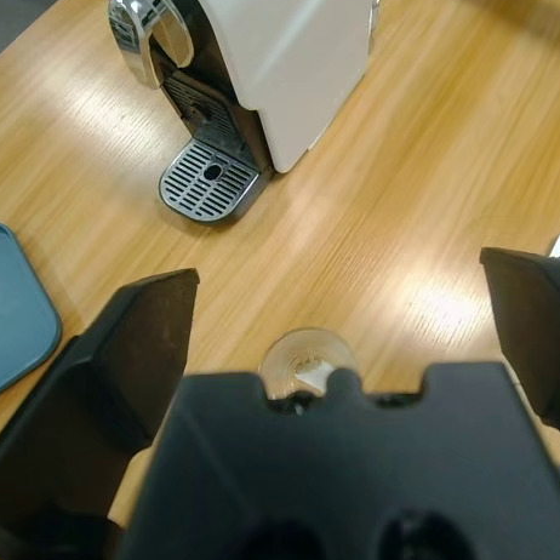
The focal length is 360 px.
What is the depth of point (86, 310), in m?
0.346
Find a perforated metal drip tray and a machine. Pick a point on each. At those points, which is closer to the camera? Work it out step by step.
Perforated metal drip tray: at (209, 187), depth ≈ 35.3 cm
Machine: at (257, 63), depth ≈ 25.1 cm
Comparison: 25.1 < 35.3
Answer: machine
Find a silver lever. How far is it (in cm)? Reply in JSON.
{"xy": [141, 12], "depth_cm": 20.3}
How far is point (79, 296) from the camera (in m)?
0.350
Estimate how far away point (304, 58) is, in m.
0.295
